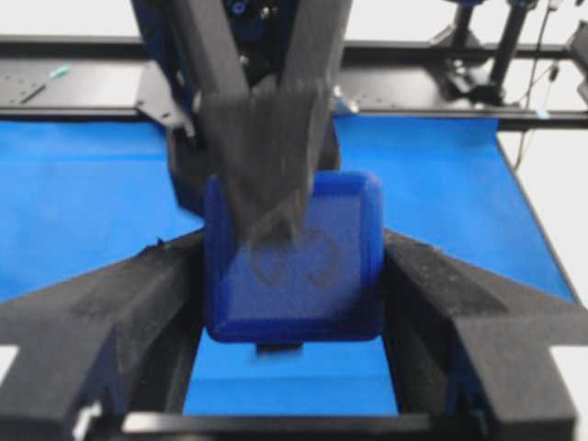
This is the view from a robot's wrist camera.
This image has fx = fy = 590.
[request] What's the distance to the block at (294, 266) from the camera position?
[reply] ~0.141 meters
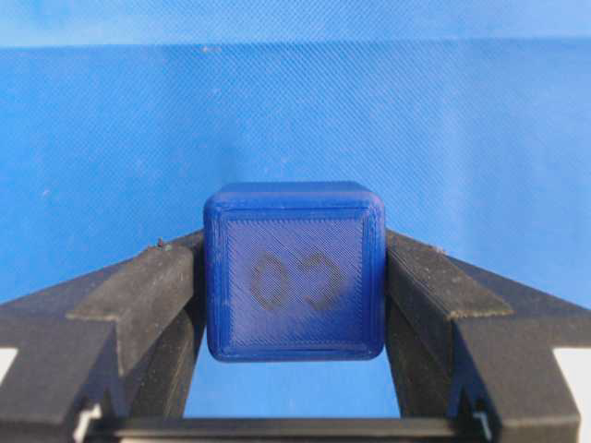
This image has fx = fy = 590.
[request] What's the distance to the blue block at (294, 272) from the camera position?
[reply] ~0.124 meters
